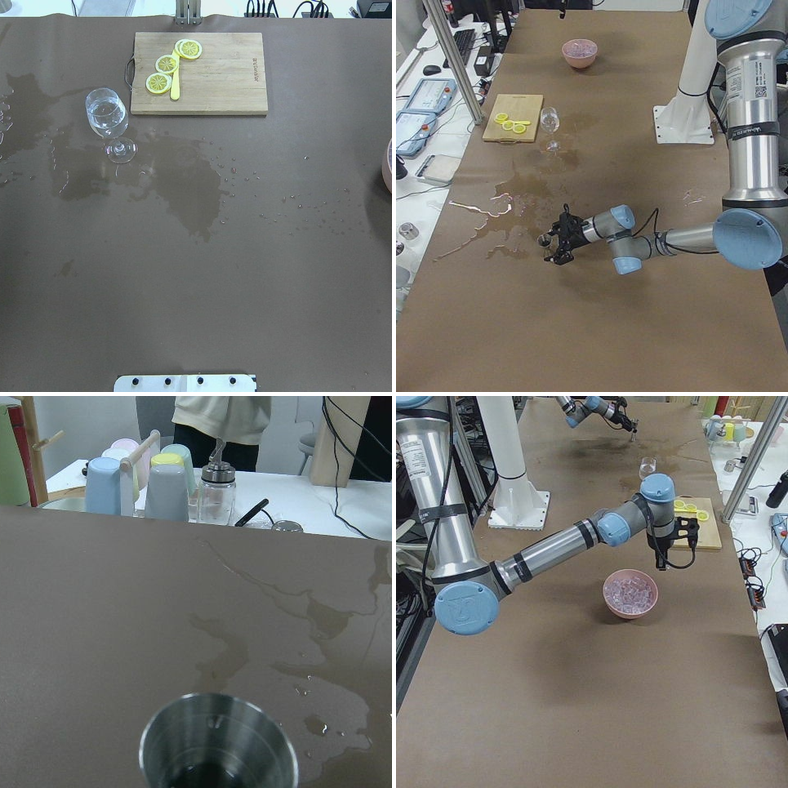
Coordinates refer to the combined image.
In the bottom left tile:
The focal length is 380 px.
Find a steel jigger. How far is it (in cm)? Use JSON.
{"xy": [219, 743], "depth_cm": 13.8}
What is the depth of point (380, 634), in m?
0.349
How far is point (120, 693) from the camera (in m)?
0.281
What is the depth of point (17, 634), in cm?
33.2
